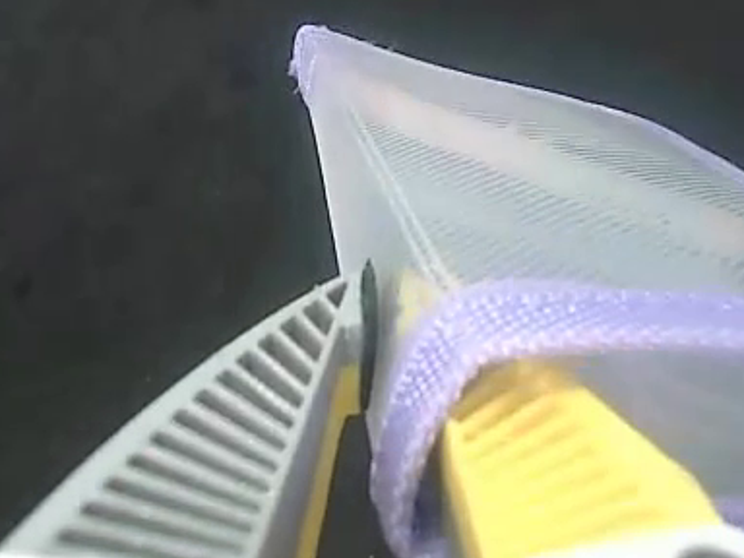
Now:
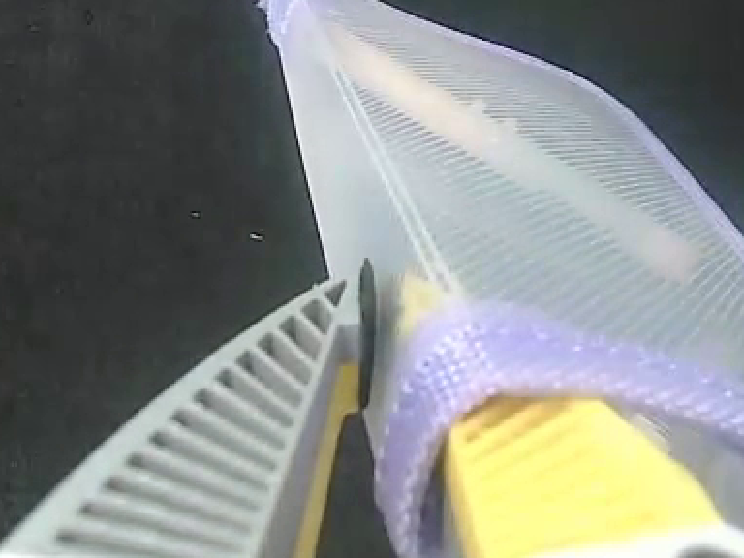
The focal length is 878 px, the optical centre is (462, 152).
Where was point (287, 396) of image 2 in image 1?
on the gripper
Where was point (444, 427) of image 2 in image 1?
moved
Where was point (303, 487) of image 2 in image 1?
on the gripper
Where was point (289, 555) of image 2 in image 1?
on the gripper
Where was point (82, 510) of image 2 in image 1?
on the gripper
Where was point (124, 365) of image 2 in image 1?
[345, 503]
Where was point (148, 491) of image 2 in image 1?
on the gripper
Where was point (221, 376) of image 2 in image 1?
on the gripper
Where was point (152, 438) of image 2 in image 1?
on the gripper
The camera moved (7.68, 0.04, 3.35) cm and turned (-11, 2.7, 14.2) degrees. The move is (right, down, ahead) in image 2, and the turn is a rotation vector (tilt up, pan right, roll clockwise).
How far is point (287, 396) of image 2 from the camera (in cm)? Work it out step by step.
Same point in image 1: it moves with the camera, so can't triangulate
Depth by eye: about 10.1 cm
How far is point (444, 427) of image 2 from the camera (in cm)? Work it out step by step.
Same point in image 1: it moved, so can't triangulate
Depth by eye: about 9.8 cm
